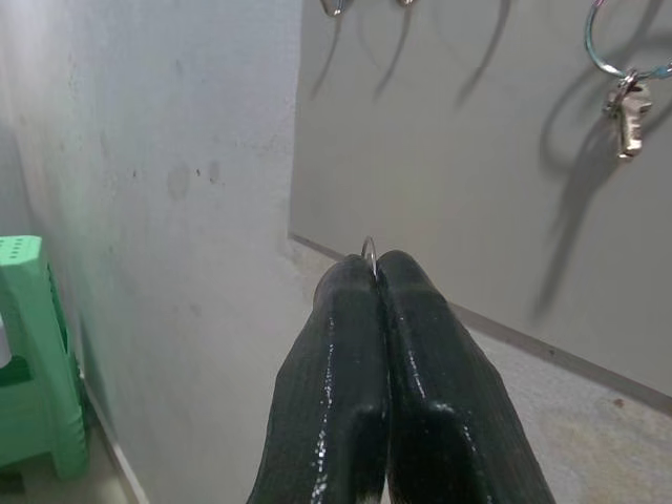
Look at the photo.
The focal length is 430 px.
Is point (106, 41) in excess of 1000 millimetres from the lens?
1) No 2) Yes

1) No

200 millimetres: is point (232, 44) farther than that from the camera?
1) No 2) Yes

2) Yes

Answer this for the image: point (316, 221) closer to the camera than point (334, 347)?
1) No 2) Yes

1) No

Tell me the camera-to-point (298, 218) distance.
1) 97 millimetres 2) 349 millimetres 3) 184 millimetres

2) 349 millimetres

